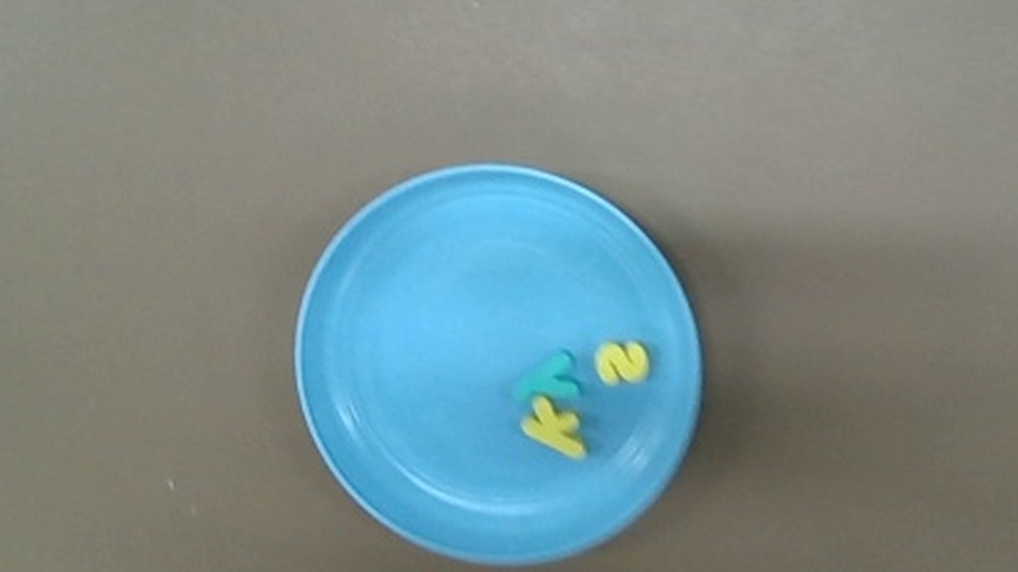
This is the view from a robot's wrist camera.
What does the blue plate measure across?
197 millimeters.
